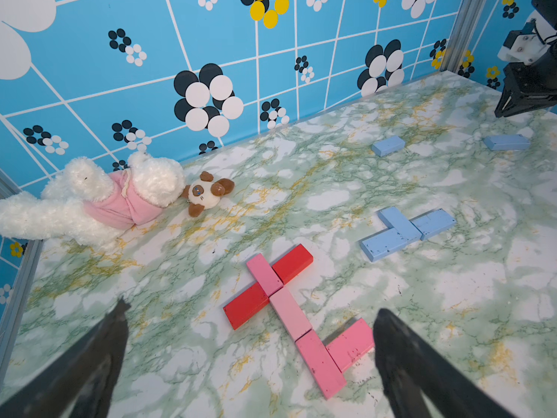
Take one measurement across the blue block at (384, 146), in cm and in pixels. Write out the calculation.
Physical size ≈ 6.7 cm
Opposite edges: (374, 151), (402, 140)
Size in pixels = √((402 - 374)² + (151 - 140)²) = 30 px
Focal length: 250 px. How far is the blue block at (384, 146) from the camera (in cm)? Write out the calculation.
Depth = focal length × physical size / size in pixels = 250 × 6.7 / 30 = 55.8 cm
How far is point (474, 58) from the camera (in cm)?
74.1
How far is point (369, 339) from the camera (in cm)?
31.1
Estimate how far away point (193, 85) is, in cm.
57.0
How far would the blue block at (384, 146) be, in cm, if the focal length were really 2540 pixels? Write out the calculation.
Depth = focal length × physical size / size in pixels = 2540 × 6.7 / 30 = 567.3 cm
